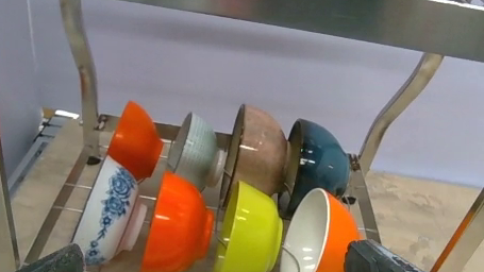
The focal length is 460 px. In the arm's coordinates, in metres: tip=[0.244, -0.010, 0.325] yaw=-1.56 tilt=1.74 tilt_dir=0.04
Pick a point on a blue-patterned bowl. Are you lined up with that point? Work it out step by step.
Blue-patterned bowl: pixel (319, 158)
Going straight down, the gripper lands: below the image
Error right in the image ≈ 0.121 m
Error up in the image ≈ 0.315 m
Image right, in the arm's axes = (cos(yaw), sin(yaw)) = (cos(-1.56), sin(-1.56)) = (0.011, -1.000)
Image up, in the arm's axes = (-sin(yaw), cos(yaw)) = (1.000, 0.011)
Move = error right × image right + error up × image up = 0.121 × (0.011, -1.000) + 0.315 × (1.000, 0.011) = (0.316, -0.118) m
Goal = tip + move = (0.244, -0.010) + (0.316, -0.118) = (0.560, -0.128) m
Distance to move = √(0.316² + (-0.118)²) = 0.337 m
Lined up (within 0.02 m)? 0.337 ≥ 0.02, so no
